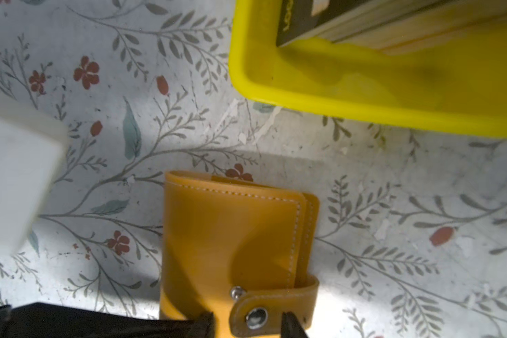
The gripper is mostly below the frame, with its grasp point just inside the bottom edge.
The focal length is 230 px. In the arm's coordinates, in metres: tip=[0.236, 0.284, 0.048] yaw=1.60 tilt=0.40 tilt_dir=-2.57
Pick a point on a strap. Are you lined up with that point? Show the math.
Strap: at (297, 300)
Spot straight below the gripper: (248, 316)
Gap right in the image ≈ 0.020 m
Gap up in the image ≈ 0.002 m
Image right, in the arm's axes = (cos(yaw), sin(yaw)) = (cos(1.60), sin(1.60)) = (-0.029, 1.000)
Image up, in the arm's axes = (-sin(yaw), cos(yaw)) = (-1.000, -0.029)
Move = gap right · image right + gap up · image up = 0.020 · (-0.029, 1.000) + 0.002 · (-1.000, -0.029) = (-0.003, 0.020) m
Goal = tip + move = (0.236, 0.284) + (-0.003, 0.020) = (0.233, 0.304) m
Distance to move = √((-0.003)² + 0.020²) = 0.02022 m
Lined up (within 0.02 m)? 0.02022 ≥ 0.02, so no
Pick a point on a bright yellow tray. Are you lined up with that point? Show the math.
Bright yellow tray: at (365, 85)
Spot straight below the gripper: (248, 316)
Gap right in the image ≈ 0.049 m
Gap up in the image ≈ 0.096 m
Image right, in the arm's axes = (cos(yaw), sin(yaw)) = (cos(1.60), sin(1.60)) = (-0.029, 1.000)
Image up, in the arm's axes = (-sin(yaw), cos(yaw)) = (-1.000, -0.029)
Move = gap right · image right + gap up · image up = 0.049 · (-0.029, 1.000) + 0.096 · (-1.000, -0.029) = (-0.097, 0.046) m
Goal = tip + move = (0.236, 0.284) + (-0.097, 0.046) = (0.139, 0.330) m
Distance to move = √((-0.097)² + 0.046²) = 0.107 m
Lined up (within 0.02 m)? 0.107 ≥ 0.02, so no
